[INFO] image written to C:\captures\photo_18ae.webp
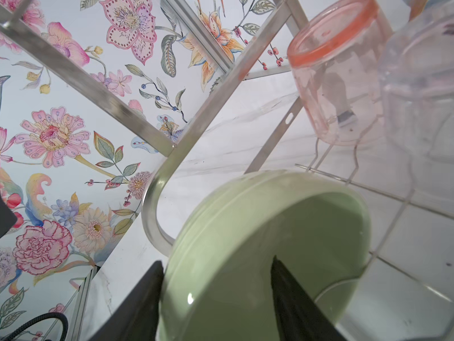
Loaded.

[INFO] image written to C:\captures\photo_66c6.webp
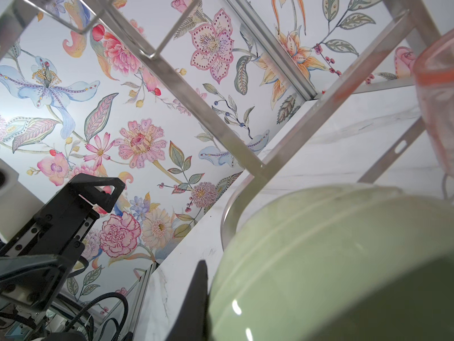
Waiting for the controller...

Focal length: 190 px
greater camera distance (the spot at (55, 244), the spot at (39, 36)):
The spot at (39, 36)
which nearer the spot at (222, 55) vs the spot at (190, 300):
The spot at (190, 300)
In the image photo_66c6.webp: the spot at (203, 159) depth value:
62.4 cm
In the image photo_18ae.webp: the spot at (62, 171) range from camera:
49.9 cm
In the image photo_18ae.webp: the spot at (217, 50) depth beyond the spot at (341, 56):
45.0 cm
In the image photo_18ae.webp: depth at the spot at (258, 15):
39.7 cm
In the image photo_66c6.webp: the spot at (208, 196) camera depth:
65.7 cm
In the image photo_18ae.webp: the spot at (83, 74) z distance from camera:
11.3 cm
